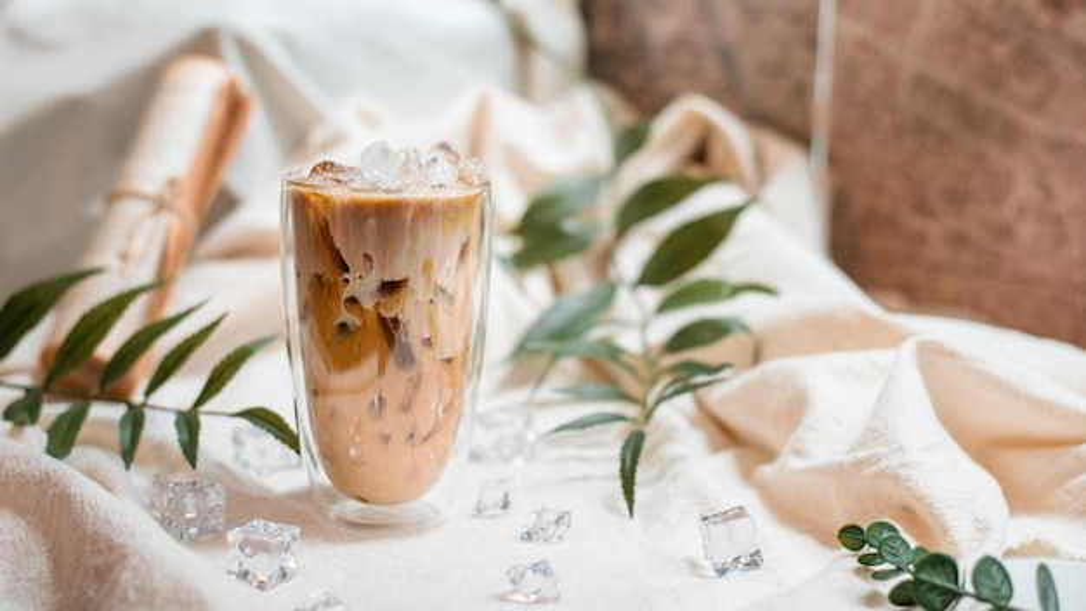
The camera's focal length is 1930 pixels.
Could you tell me how long the iced coffee drink is in the real world? I need it in cm. Answer in JSON.
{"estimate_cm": 13.2}

How wide does the iced coffee drink measure? I need it in cm. Answer in JSON.
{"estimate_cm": 7.0}

What does the clear ice cube at (x=188, y=507) measure across? I need it in cm. Answer in JSON.
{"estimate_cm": 2.3}

From the camera's point of view, which is nearer: the glass base or the rolled paper scroll? Answer in JSON.
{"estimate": "glass base"}

So how far away from us is the clear ice cube at (x=188, y=507) in this picture? I need it in cm. Answer in JSON.
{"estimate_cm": 70.8}

